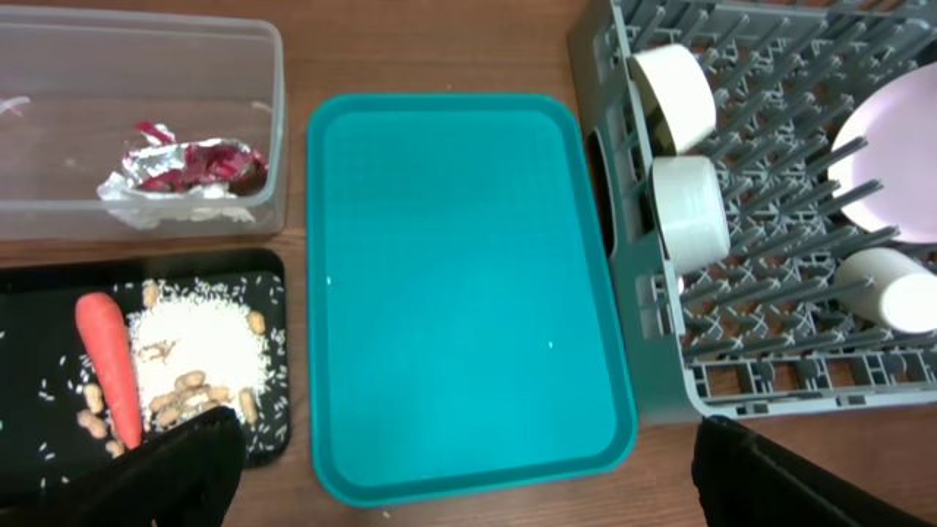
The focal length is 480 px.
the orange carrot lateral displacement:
left 0.315 metres
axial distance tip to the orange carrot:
0.267 metres
